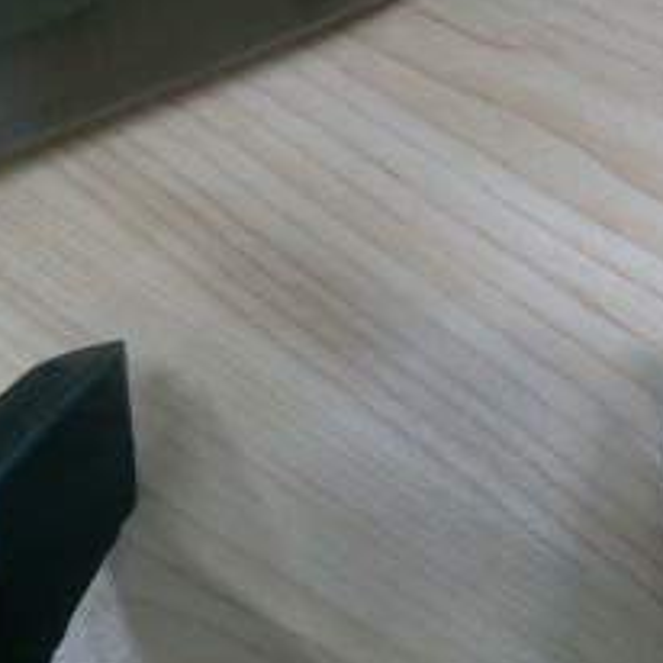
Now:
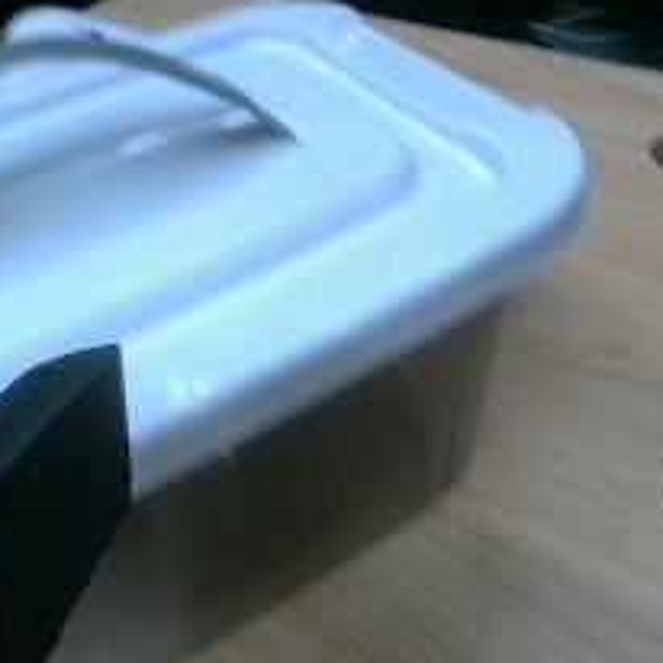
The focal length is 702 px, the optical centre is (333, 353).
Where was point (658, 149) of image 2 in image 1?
out of view
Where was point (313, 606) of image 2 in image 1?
[128, 161]
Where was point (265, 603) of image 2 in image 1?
[40, 152]
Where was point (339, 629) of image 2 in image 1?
[169, 194]
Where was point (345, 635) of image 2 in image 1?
[180, 203]
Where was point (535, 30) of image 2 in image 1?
out of view
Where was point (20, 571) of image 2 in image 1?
on the gripper
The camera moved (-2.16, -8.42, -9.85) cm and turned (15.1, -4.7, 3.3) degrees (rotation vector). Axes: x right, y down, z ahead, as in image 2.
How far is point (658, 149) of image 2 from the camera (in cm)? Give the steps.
Match in image 1: out of view, so can't triangulate
Estimated depth ≈ 40.8 cm
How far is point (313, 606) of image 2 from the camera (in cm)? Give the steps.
Match in image 1: (128, 161)
Lens distortion: small
Corrected for the turn = (128, 161) rotated by (-15.1, 4.7, -3.3) degrees = (190, 362)
Shift in y = 362 - 606 = -244 px
Pixels from centre = 362 - 353 = 9 px
Depth = (focal length * move down - pixels from centre * move ahead) / shift = (702 * (-8.42) - 9 * (-9.85)) / (-244) = (-5910.84 - (-88.65)) / (-244) = -5822.19 / (-244) = 23.9 cm
